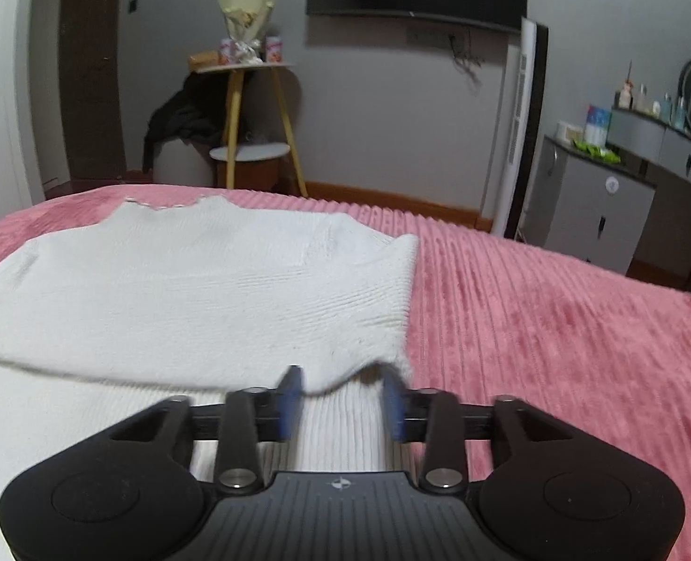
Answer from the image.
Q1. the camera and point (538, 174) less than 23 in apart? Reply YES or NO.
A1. NO

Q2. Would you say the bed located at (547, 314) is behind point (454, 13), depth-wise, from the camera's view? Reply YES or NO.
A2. NO

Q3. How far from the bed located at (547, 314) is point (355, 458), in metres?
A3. roughly 0.182 m

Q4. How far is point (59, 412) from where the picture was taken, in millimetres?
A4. roughly 141 mm

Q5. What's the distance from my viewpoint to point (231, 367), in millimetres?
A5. roughly 184 mm

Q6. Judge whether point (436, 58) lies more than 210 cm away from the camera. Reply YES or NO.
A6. NO

